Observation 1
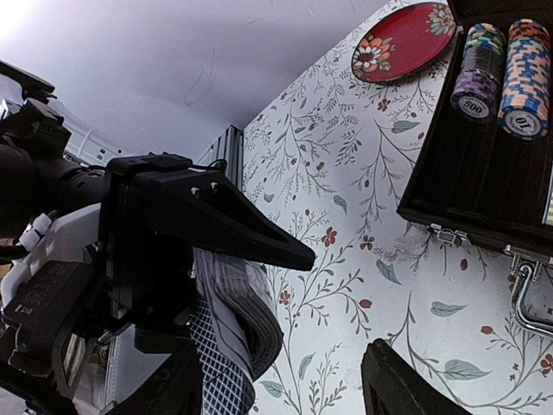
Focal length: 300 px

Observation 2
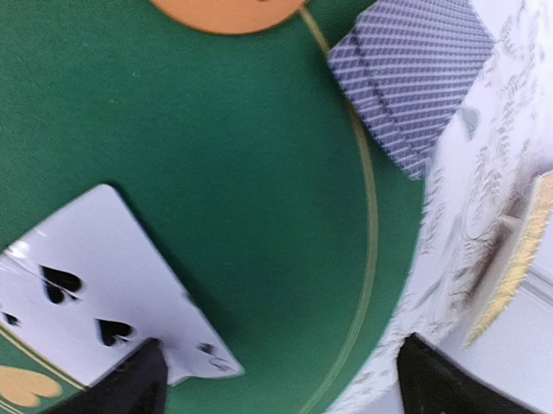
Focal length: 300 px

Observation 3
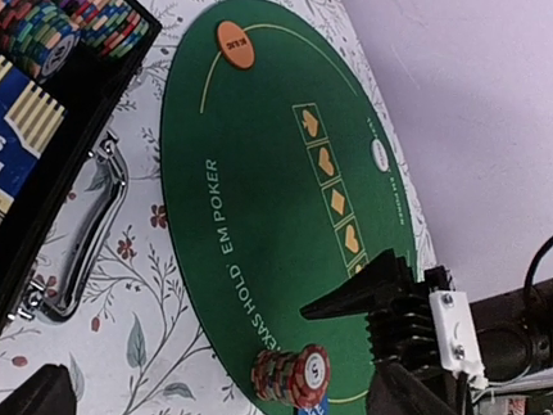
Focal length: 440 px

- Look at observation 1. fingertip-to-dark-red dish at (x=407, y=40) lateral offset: right: 16.7 centimetres
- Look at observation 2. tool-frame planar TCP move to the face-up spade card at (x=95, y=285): left: 5.4 centimetres, then up: 3.5 centimetres
